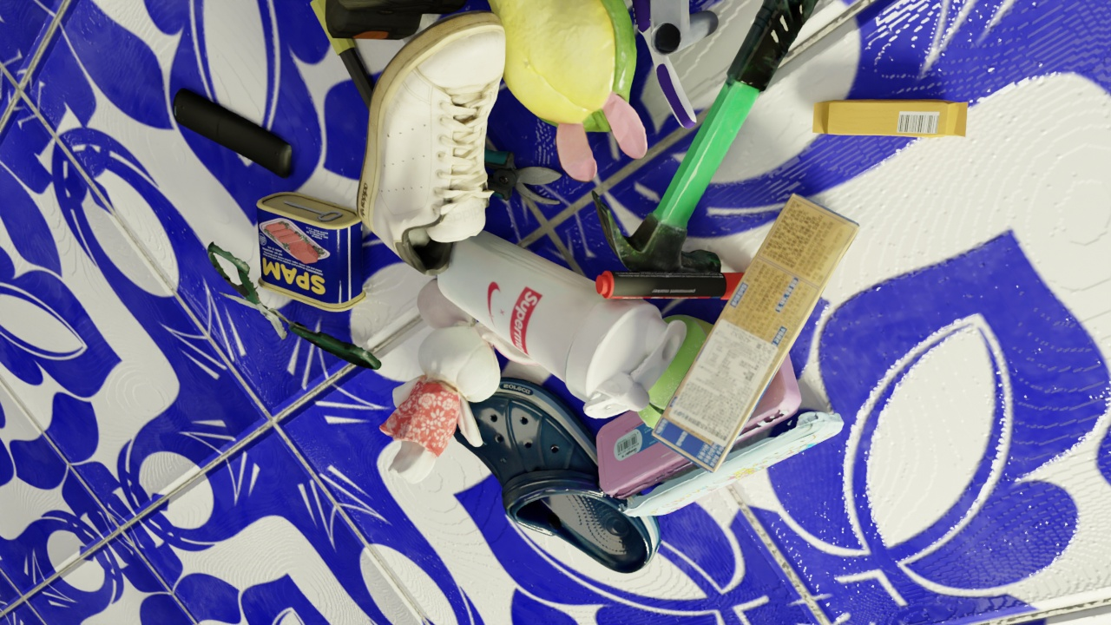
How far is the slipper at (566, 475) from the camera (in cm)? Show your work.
Edge pixels: (500, 383), (642, 568)
True span across the line of sight ≈ 22.9 cm
Span in pixels = √((642 − 500)² + (568 − 383)²) = 233 px
Focal length ≈ 800 px
Distance = focal length × true span ÷ span in pixels = 800 × 22.9 ÷ 233 = 78.6 cm
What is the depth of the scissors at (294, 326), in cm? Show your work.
Edge pixels: (207, 248), (377, 369)
True span across the line of sight ≈ 22.0 cm
Span in pixels = √((377 − 207)² + (369 − 248)²) = 209 px
Distance = focal length × true span ÷ span in pixels = 800 × 22.0 ÷ 209 = 84.2 cm
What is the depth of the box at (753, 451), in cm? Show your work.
Edge pixels: (600, 485), (800, 392)
True span across the line of sight ≈ 19.7 cm
Span in pixels = √((800 − 600)² + (485 − 392)²) = 221 px
Distance = focal length × true span ÷ span in pixels = 800 × 19.7 ÷ 221 = 71.3 cm
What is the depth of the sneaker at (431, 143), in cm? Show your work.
Edge pixels: (456, 14), (429, 275)
True span across the line of sight ≈ 20.3 cm
Span in pixels = √((456 − 429)² + (275 − 14)²) = 262 px
Distance = focal length × true span ÷ span in pixels = 800 × 20.3 ÷ 262 = 62.0 cm
